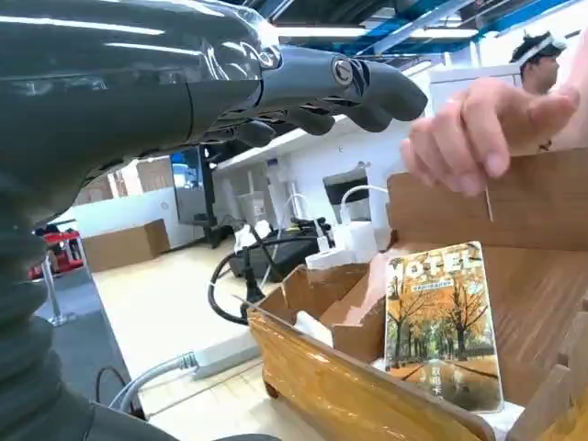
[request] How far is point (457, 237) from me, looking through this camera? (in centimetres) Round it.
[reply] approx. 26 cm
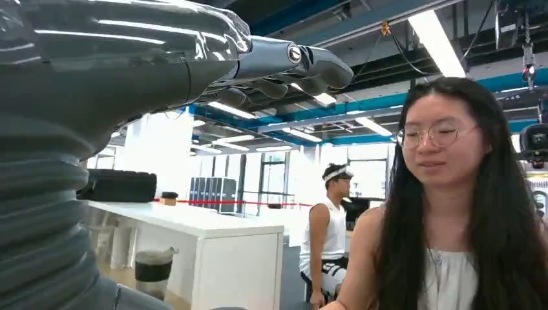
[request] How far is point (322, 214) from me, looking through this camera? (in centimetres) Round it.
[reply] approx. 193 cm
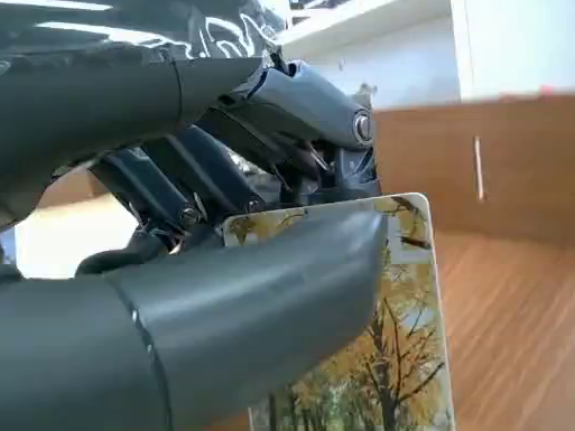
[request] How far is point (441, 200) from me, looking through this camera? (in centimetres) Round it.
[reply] approx. 23 cm
